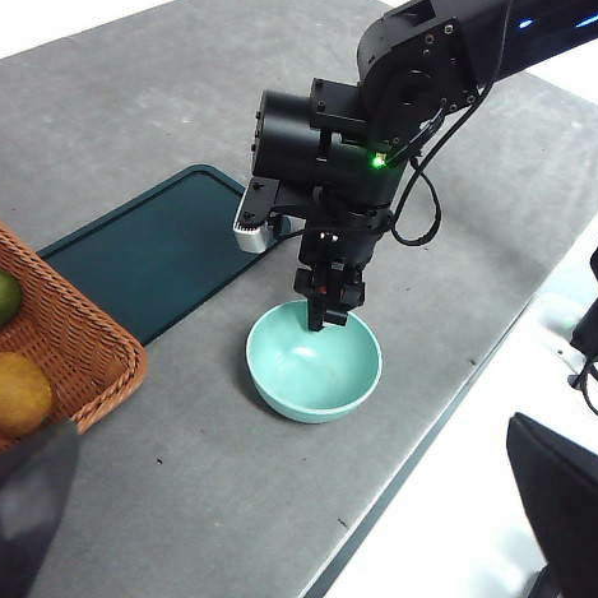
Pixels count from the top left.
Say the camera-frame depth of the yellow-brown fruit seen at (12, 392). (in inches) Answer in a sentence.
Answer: The yellow-brown fruit seen at (12, 392) is at a depth of 17.7 inches.
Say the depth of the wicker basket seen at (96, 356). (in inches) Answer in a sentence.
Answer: The wicker basket seen at (96, 356) is at a depth of 19.8 inches.
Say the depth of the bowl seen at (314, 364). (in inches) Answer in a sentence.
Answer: The bowl seen at (314, 364) is at a depth of 22.0 inches.
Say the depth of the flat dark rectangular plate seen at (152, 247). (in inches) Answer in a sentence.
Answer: The flat dark rectangular plate seen at (152, 247) is at a depth of 25.1 inches.
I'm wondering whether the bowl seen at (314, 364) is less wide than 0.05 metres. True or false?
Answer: False.
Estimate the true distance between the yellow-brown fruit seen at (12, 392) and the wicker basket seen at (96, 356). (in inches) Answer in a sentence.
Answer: The direct distance between the yellow-brown fruit seen at (12, 392) and the wicker basket seen at (96, 356) works out to 2.9 inches.
